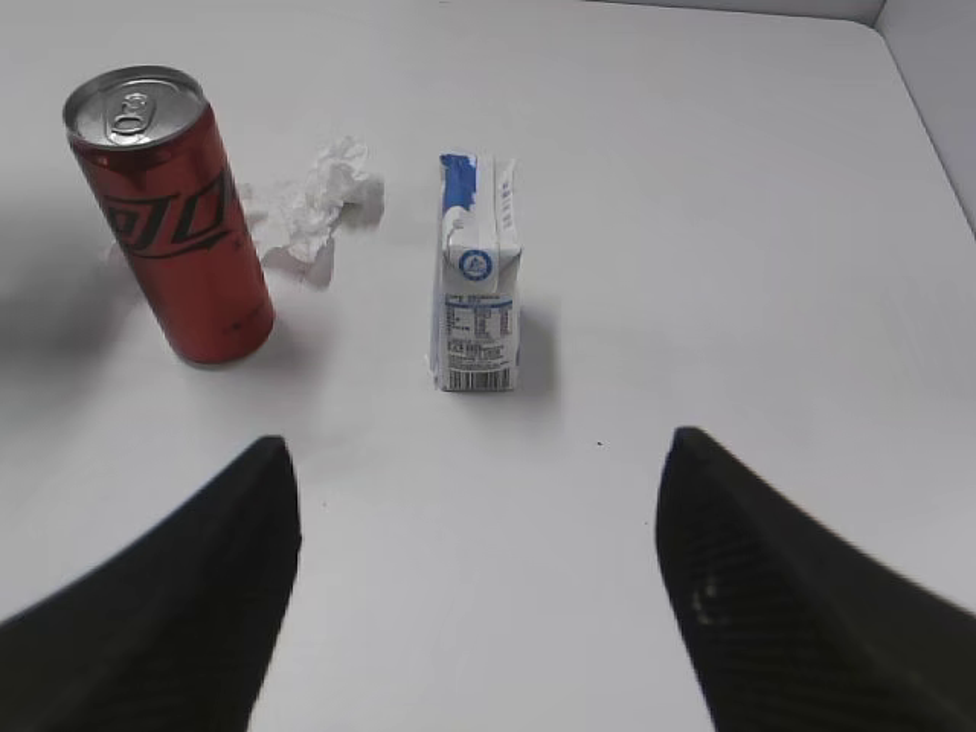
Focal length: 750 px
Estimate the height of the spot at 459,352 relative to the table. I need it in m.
about 0.034 m
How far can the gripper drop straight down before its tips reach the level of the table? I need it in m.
about 0.208 m
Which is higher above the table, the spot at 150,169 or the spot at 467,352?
the spot at 150,169
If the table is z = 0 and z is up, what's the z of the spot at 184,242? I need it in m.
about 0.088 m
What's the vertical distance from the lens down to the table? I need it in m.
about 0.318 m
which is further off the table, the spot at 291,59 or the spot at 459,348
the spot at 459,348
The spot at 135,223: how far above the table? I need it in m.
about 0.101 m
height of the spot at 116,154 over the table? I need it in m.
about 0.135 m
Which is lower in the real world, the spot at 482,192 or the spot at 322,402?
the spot at 322,402
